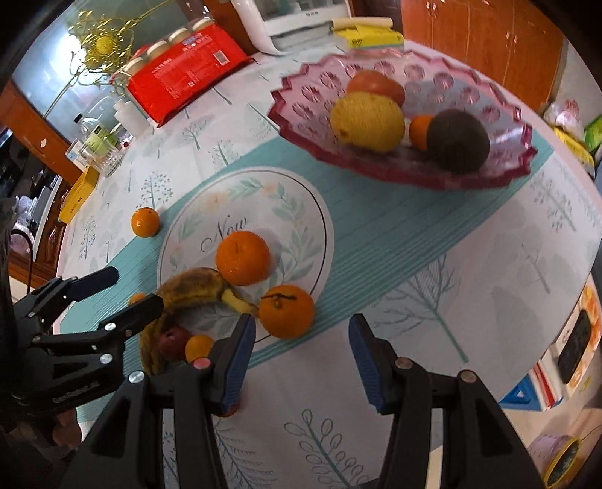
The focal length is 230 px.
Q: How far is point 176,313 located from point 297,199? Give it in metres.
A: ~0.163 metres.
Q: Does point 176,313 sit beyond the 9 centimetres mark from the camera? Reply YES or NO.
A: YES.
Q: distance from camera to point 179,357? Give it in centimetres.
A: ~17.0 centimetres.
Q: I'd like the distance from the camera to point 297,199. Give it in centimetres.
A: ~22.2 centimetres.
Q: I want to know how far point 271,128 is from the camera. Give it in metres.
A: ~0.280 metres.
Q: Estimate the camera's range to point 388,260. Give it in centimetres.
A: ~17.8 centimetres.
